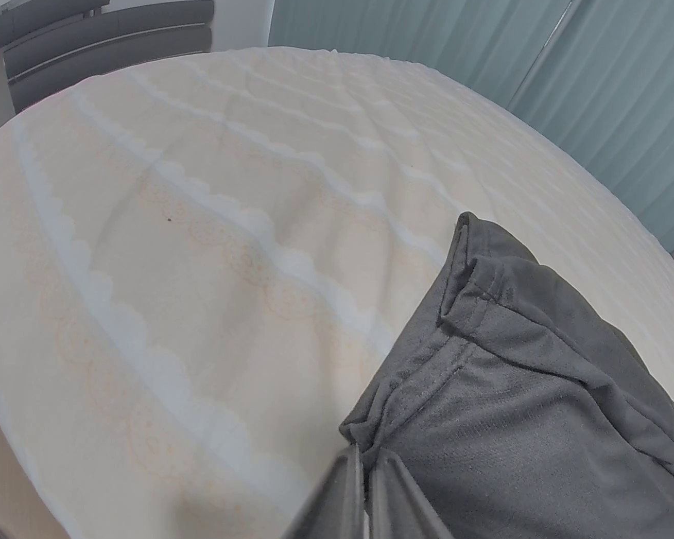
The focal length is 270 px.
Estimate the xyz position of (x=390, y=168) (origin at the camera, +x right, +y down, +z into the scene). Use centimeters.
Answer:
(4.4, -8.7, 22.3)

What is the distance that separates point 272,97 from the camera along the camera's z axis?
29.8 centimetres

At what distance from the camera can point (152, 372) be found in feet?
0.275

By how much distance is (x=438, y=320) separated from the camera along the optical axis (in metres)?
0.123

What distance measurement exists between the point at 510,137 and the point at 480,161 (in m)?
0.331

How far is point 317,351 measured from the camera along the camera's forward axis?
0.346 feet

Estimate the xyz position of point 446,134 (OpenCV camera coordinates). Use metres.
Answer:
(0.147, -0.194, 0.344)

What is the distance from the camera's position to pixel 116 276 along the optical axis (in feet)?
0.348

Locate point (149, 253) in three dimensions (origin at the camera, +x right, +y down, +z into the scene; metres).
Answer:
(-0.091, -0.010, 0.118)

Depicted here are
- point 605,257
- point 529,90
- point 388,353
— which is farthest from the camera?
point 529,90

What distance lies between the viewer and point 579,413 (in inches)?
3.81

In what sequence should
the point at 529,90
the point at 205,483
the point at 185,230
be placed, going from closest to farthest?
the point at 205,483, the point at 185,230, the point at 529,90

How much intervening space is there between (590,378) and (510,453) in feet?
0.263

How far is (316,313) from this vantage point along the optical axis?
0.118m

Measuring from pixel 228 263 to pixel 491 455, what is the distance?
0.144 metres

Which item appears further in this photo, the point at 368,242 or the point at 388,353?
the point at 368,242

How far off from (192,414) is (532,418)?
0.144 m

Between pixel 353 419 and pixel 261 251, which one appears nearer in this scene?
pixel 353 419

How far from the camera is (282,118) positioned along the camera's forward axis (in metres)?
0.253

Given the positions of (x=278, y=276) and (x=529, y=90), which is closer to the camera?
(x=278, y=276)

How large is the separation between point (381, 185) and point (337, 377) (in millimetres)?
151

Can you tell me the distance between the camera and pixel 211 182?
16.2 centimetres

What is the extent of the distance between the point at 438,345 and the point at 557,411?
7.6 cm
